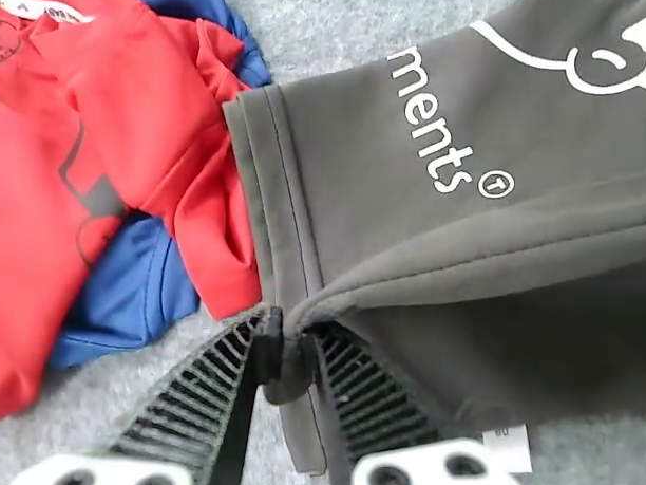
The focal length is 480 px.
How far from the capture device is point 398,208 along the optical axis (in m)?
0.177

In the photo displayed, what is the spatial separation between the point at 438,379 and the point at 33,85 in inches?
9.46

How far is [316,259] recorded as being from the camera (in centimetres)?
17.9

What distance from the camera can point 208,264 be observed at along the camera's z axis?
19.4 cm

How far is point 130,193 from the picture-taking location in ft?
0.646

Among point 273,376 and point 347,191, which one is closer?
point 273,376

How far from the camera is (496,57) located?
0.176 metres

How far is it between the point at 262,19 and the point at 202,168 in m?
0.088

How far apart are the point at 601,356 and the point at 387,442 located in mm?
108

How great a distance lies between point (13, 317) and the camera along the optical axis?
0.199 m

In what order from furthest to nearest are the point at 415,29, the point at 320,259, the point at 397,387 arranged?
the point at 415,29 → the point at 320,259 → the point at 397,387

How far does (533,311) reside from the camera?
6.16 inches

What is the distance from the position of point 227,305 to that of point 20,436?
12.9 cm

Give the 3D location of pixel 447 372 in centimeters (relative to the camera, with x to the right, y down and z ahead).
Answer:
(4.0, 4.2, 15.8)

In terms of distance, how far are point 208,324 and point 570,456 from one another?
0.148 metres

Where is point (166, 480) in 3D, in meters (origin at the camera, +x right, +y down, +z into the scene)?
(-0.023, 0.035, 0.071)

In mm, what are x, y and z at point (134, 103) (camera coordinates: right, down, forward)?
(-81, -60, 203)

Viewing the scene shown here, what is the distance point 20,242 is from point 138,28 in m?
0.106

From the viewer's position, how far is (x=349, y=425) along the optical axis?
0.086m

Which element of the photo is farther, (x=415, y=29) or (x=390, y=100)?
(x=415, y=29)

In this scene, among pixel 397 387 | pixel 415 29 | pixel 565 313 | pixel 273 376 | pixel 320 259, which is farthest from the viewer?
pixel 415 29

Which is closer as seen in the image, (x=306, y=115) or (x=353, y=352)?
(x=353, y=352)

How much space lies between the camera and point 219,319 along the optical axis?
0.206m
